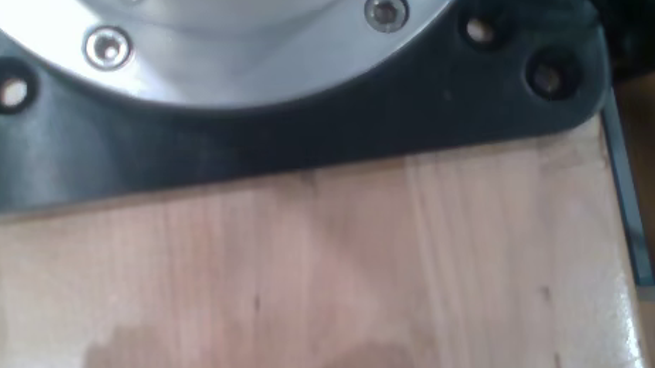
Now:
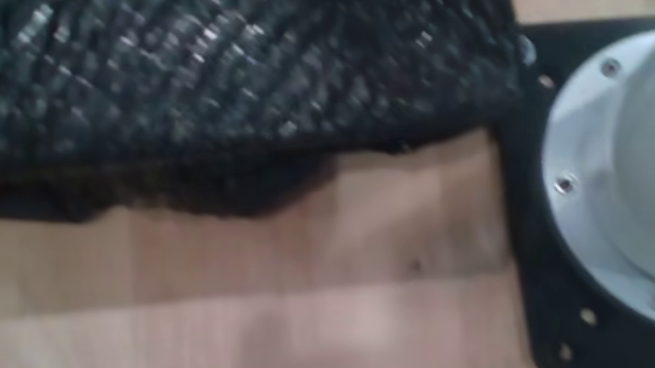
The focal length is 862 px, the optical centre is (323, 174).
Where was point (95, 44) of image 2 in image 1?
out of view
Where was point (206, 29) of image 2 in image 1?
out of view
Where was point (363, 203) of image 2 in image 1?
out of view
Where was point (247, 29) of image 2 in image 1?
out of view
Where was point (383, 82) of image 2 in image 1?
out of view
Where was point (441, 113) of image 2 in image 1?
out of view
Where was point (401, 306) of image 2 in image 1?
out of view
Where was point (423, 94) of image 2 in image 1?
out of view
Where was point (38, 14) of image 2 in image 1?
out of view
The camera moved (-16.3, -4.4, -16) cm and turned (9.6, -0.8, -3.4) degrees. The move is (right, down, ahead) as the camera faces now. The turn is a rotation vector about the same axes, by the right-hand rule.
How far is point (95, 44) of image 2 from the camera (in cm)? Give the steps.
Same point in image 1: out of view, so can't triangulate
Depth ≈ 25.3 cm
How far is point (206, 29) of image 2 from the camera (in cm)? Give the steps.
Same point in image 1: out of view, so can't triangulate
Depth ≈ 25.7 cm
